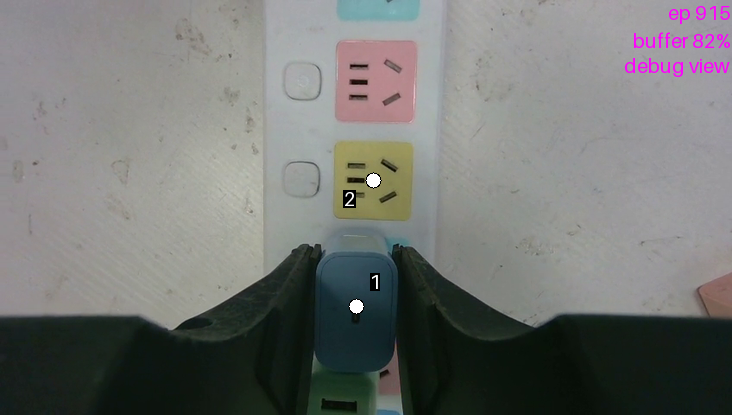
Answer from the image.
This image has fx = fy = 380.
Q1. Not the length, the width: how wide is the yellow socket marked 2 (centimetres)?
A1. 3.5cm

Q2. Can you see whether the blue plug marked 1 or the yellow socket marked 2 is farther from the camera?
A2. the yellow socket

